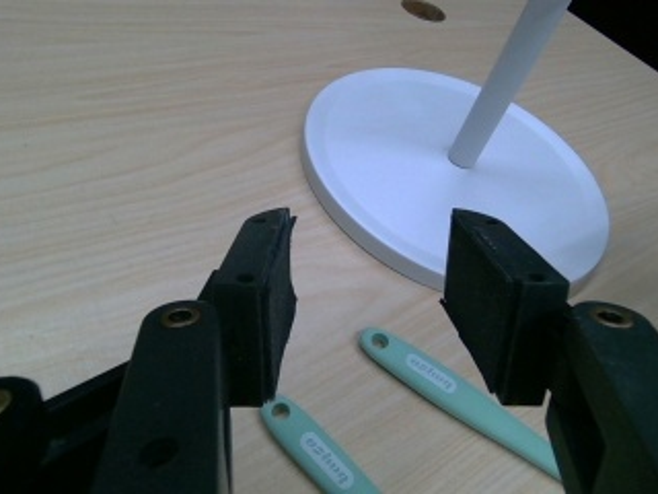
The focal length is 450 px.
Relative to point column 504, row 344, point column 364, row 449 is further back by 9 centimetres.
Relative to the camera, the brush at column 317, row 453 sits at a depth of 16 centimetres.
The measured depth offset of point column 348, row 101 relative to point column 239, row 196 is 6 centimetres.
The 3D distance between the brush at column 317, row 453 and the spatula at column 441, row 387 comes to 6 centimetres.
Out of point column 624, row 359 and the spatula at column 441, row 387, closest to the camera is point column 624, row 359.
